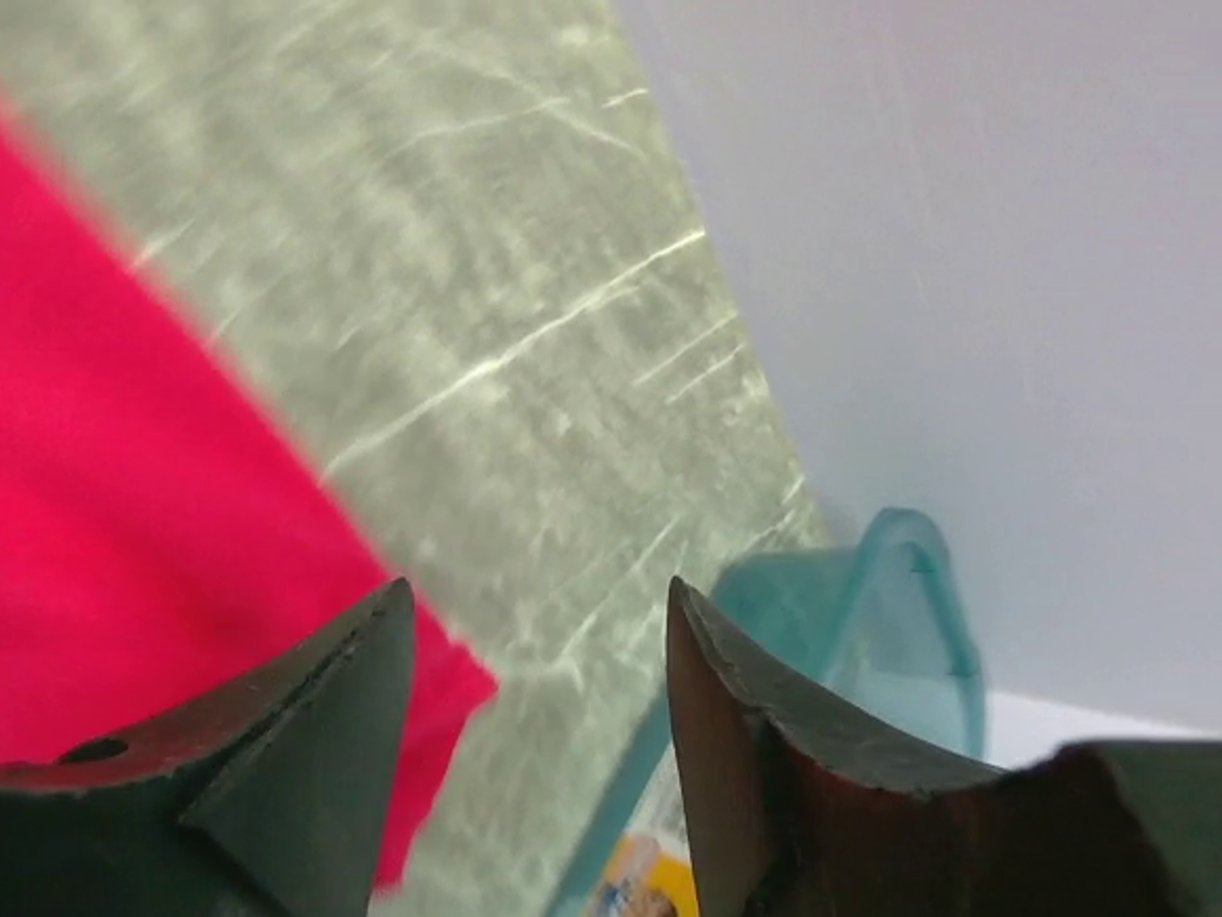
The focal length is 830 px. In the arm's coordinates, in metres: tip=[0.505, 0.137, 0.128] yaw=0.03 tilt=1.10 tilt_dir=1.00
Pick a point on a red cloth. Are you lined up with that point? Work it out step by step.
Red cloth: pixel (102, 537)
Spot straight below the gripper: (274, 560)
Offset right in the picture ≈ -0.039 m
Offset up in the picture ≈ 0.008 m
Picture right, in the arm's axes = (cos(yaw), sin(yaw)) = (cos(0.03), sin(0.03)) = (1.000, 0.030)
Picture up, in the arm's axes = (-sin(yaw), cos(yaw)) = (-0.030, 1.000)
Move = offset right * picture right + offset up * picture up = -0.039 * (1.000, 0.030) + 0.008 * (-0.030, 1.000) = (-0.039, 0.007) m
New position = tip + move = (0.505, 0.137) + (-0.039, 0.007) = (0.466, 0.144) m
Length of the move = sqrt((-0.039)^2 + 0.007^2) = 0.040 m
Lined up (within 0.02 m)? 0.040 >= 0.02, so no
